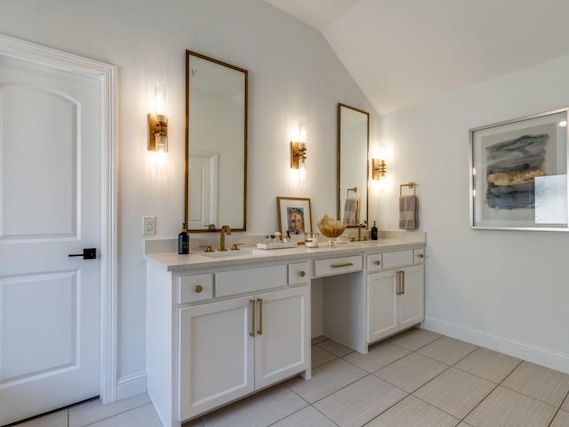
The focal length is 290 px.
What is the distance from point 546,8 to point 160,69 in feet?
8.99

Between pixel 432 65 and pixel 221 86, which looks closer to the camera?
pixel 221 86

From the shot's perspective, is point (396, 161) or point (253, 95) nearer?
point (253, 95)

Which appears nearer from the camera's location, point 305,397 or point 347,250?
point 305,397

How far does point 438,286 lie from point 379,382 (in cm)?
134

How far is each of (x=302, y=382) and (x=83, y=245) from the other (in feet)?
5.69

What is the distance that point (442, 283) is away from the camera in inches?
115

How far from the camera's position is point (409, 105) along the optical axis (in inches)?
126

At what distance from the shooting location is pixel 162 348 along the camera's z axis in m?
1.61

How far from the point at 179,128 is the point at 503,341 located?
10.4 ft

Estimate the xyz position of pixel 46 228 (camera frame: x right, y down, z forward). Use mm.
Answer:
(-1417, 89, 1671)

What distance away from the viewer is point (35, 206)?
64.5 inches

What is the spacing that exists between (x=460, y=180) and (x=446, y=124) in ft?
1.93

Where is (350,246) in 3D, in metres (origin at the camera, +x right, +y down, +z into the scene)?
(0.57, 0.29, 2.52)

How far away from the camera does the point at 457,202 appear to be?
282cm

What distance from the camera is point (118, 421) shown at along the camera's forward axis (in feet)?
5.33

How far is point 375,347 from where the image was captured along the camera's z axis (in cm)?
263

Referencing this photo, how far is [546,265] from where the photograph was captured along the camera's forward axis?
7.63 ft

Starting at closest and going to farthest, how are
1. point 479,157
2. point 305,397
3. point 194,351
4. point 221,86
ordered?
point 194,351 → point 305,397 → point 221,86 → point 479,157

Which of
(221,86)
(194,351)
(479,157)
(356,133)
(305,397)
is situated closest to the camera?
(194,351)

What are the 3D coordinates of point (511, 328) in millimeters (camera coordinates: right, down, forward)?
(1912, 971, 2499)

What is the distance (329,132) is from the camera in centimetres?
301

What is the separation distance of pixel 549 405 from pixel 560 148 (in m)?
1.78
